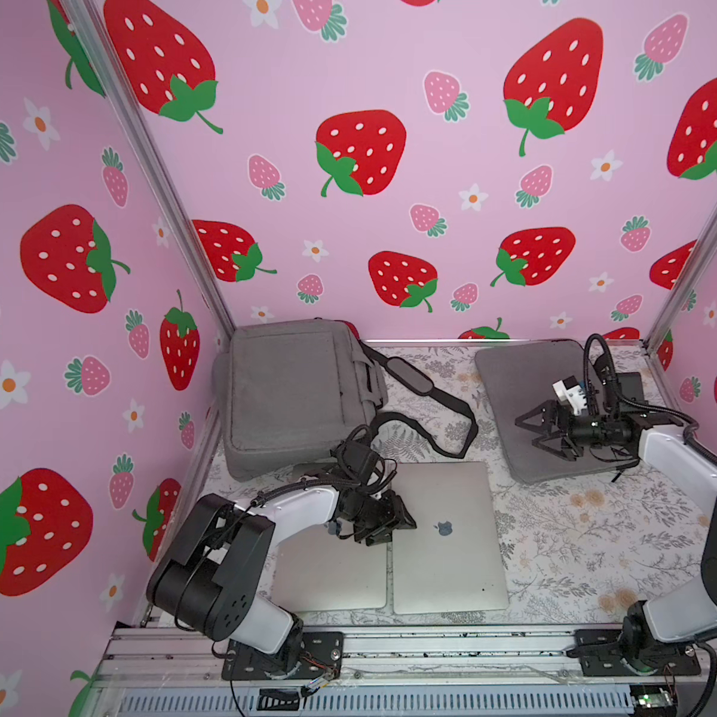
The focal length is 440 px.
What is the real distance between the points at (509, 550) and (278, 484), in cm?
51.6
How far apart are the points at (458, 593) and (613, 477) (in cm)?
43.6
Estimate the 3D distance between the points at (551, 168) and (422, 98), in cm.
29.9
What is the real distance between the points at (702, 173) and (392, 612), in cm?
108.0
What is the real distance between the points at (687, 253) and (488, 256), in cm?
47.9
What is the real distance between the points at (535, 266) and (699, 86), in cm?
45.0
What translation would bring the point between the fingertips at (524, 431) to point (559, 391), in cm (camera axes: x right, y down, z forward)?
6.5, -8.0, -1.1
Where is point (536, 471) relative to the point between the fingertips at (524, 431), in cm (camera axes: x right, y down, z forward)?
4.9, 9.8, 9.4
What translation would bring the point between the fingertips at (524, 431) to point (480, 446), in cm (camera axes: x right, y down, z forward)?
-6.5, 5.2, 16.8
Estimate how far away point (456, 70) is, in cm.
77.7
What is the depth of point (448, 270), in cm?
109.7
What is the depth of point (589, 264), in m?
1.09
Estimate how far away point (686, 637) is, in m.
0.60
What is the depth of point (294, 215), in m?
0.98
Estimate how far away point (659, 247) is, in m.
1.06
